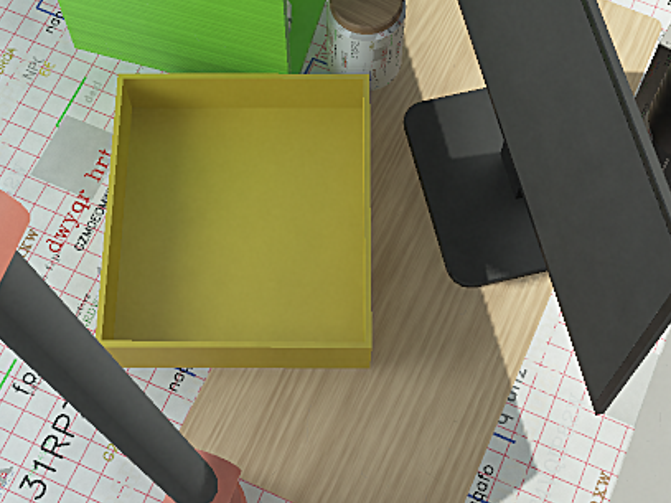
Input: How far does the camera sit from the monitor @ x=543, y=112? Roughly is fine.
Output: 1.1 meters
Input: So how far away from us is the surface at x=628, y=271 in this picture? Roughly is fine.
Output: 1.0 meters
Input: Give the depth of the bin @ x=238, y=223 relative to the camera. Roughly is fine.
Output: 1.3 meters
